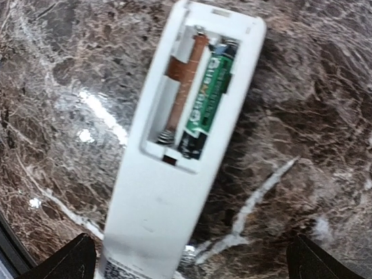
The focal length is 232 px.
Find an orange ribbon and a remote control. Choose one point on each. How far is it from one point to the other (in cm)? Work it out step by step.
Orange ribbon: at (185, 79), depth: about 8.3 cm
Remote control: at (154, 207), depth: about 8.4 cm
Gap in the image plane: about 4.9 cm
Depth gap = 8.4 - 8.3 = 0.1 cm
Total distance = sqrt(gap in the image plane^2 + depth gap^2) = sqrt(4.9^2 + 0.1^2) = 4.9 cm
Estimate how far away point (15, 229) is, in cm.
13.3
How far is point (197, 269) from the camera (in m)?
0.10
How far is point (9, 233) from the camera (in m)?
0.14
